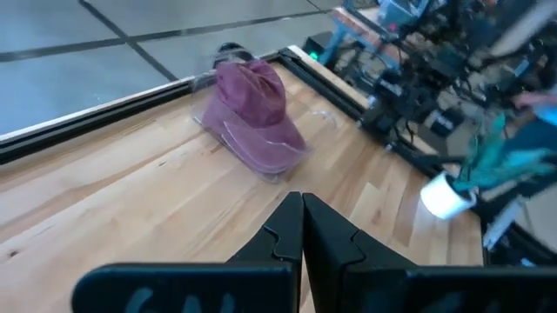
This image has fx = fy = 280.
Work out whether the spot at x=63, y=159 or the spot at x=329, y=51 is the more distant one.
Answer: spot at x=329, y=51
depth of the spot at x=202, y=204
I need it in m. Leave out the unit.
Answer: 0.428
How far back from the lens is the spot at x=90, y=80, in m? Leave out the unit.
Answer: 1.673
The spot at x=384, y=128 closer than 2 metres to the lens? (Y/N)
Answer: Y
